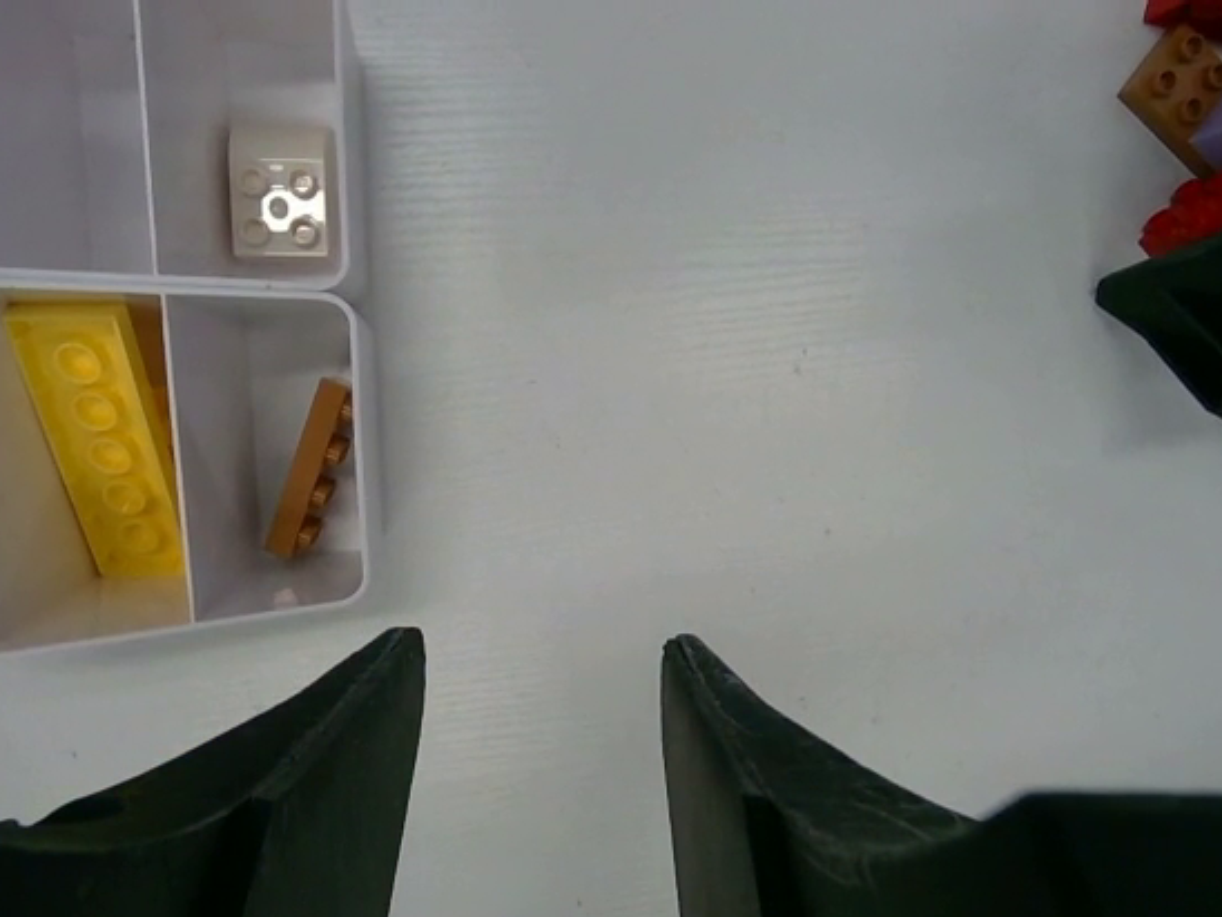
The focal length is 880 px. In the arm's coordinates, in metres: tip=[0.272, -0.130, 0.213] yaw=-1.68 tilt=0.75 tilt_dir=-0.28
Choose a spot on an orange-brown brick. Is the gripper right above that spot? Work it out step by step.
Orange-brown brick: at (311, 467)
Going straight down, the gripper lands at: (474, 518)
Error right in the picture ~ -0.058 m
Error up in the picture ~ 0.022 m
Picture right, in the arm's axes = (cos(yaw), sin(yaw)) = (cos(-1.68), sin(-1.68)) = (-0.109, -0.994)
Picture up, in the arm's axes = (-sin(yaw), cos(yaw)) = (0.994, -0.109)
Move = error right * picture right + error up * picture up = -0.058 * (-0.109, -0.994) + 0.022 * (0.994, -0.109) = (0.028, 0.055) m
Goal = tip + move = (0.272, -0.130) + (0.028, 0.055) = (0.300, -0.075) m
Length of the move = sqrt(0.028**2 + 0.055**2) = 0.062 m
Lined up (within 0.02 m)? 0.062 >= 0.02, so no
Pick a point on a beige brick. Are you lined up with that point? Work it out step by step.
Beige brick: at (282, 195)
Going straight down, the gripper lands at: (474, 518)
Error right in the picture ~ -0.066 m
Error up in the picture ~ 0.113 m
Picture right, in the arm's axes = (cos(yaw), sin(yaw)) = (cos(-1.68), sin(-1.68)) = (-0.109, -0.994)
Picture up, in the arm's axes = (-sin(yaw), cos(yaw)) = (0.994, -0.109)
Move = error right * picture right + error up * picture up = -0.066 * (-0.109, -0.994) + 0.113 * (0.994, -0.109) = (0.120, 0.053) m
Goal = tip + move = (0.272, -0.130) + (0.120, 0.053) = (0.392, -0.077) m
Length of the move = sqrt(0.120**2 + 0.053**2) = 0.131 m
Lined up (within 0.02 m)? 0.131 >= 0.02, so no
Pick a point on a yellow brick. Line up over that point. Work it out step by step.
Yellow brick: at (92, 436)
Going straight down, the gripper lands at: (474, 518)
Error right in the picture ~ -0.120 m
Error up in the picture ~ 0.033 m
Picture right, in the arm's axes = (cos(yaw), sin(yaw)) = (cos(-1.68), sin(-1.68)) = (-0.109, -0.994)
Picture up, in the arm's axes = (-sin(yaw), cos(yaw)) = (0.994, -0.109)
Move = error right * picture right + error up * picture up = -0.120 * (-0.109, -0.994) + 0.033 * (0.994, -0.109) = (0.046, 0.116) m
Goal = tip + move = (0.272, -0.130) + (0.046, 0.116) = (0.318, -0.014) m
Length of the move = sqrt(0.046**2 + 0.116**2) = 0.125 m
Lined up already (within 0.02 m)? 0.125 >= 0.02, so no
